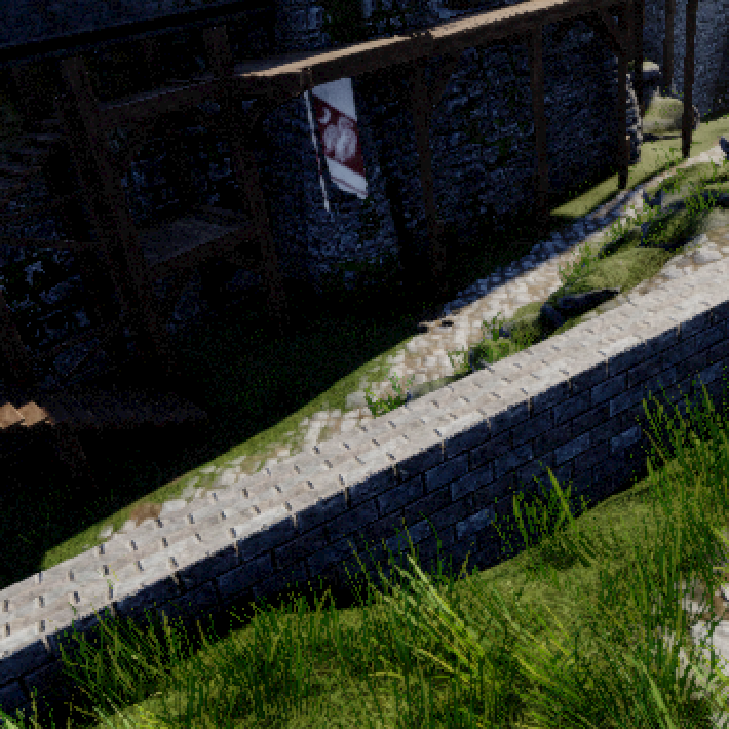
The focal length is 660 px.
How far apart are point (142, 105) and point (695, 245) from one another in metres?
10.2

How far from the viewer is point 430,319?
15.0 meters

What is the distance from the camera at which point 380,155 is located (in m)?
16.2

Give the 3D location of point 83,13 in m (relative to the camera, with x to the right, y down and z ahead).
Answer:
(-6.07, -7.57, 12.90)

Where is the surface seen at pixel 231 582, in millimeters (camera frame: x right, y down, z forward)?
(-825, 1293, 4118)

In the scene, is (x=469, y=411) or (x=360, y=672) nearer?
(x=360, y=672)

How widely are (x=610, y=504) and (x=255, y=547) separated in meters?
2.44

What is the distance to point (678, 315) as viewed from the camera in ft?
17.9

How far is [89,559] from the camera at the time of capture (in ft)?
13.3

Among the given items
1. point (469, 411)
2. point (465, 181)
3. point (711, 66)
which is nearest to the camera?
point (469, 411)

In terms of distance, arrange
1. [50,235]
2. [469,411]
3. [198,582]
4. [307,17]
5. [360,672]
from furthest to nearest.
[307,17] → [50,235] → [469,411] → [198,582] → [360,672]

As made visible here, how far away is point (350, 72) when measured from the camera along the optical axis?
12285 millimetres

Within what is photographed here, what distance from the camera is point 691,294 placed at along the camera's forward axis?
5711 mm

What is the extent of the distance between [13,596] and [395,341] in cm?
1103

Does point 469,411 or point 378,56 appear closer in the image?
point 469,411

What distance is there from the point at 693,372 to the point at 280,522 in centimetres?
369

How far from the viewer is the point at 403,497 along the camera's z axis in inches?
180

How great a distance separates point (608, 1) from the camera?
1676 cm

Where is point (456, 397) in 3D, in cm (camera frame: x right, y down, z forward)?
(66, 21, 494)

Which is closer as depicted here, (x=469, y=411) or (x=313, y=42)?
(x=469, y=411)

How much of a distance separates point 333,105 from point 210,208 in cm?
441

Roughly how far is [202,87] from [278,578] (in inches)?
422

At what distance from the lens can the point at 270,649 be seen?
3455mm
